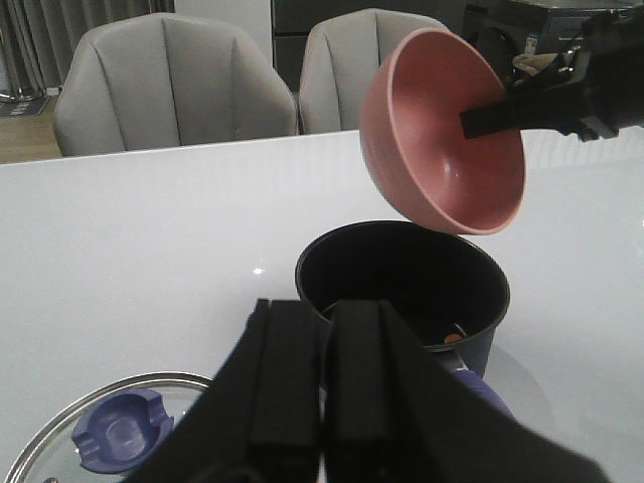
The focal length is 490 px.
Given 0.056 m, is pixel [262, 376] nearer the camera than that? no
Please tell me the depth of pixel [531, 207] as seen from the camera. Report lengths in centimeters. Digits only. 71.1
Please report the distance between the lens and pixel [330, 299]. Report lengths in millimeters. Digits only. 498
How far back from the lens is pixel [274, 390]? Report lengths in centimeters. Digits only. 8.3
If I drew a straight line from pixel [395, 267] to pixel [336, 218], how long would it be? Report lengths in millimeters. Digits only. 197
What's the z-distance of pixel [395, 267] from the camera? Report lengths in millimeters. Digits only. 494
